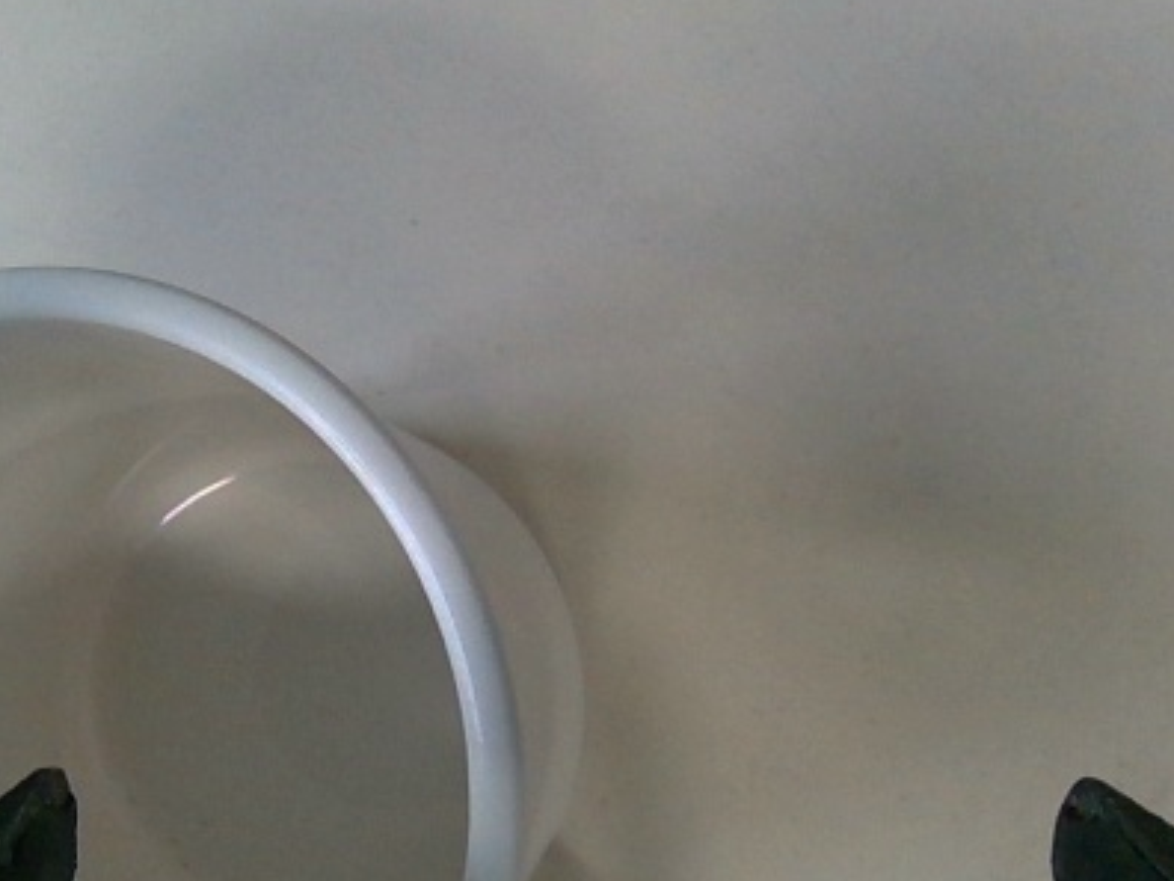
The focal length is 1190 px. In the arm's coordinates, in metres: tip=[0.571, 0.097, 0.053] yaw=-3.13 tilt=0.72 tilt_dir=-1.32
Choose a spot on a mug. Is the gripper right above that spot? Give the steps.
Mug: at (37, 517)
Going straight down, the gripper lands at: (562, 810)
Error right in the image ≈ -0.081 m
Error up in the image ≈ 0.037 m
Image right, in the arm's axes = (cos(yaw), sin(yaw)) = (cos(-3.13), sin(-3.13)) = (-1.000, -0.012)
Image up, in the arm's axes = (-sin(yaw), cos(yaw)) = (0.012, -1.000)
Move = error right × image right + error up × image up = -0.081 × (-1.000, -0.012) + 0.037 × (0.012, -1.000) = (0.081, -0.036) m
Target = tip + move = (0.571, 0.097) + (0.081, -0.036) = (0.652, 0.061) m
Distance to move = √(0.081² + (-0.036)²) = 0.089 m
Lined up (within 0.02 m)? 0.089 ≥ 0.02, so no
